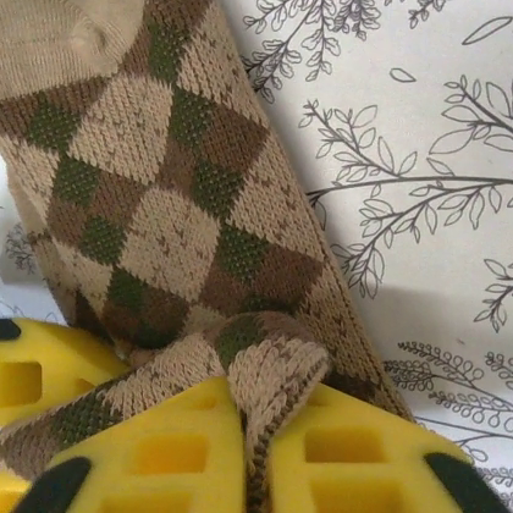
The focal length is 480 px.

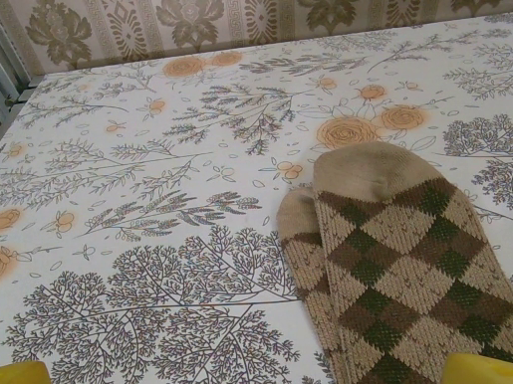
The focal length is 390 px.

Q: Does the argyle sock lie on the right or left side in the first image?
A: left
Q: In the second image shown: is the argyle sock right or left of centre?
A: right
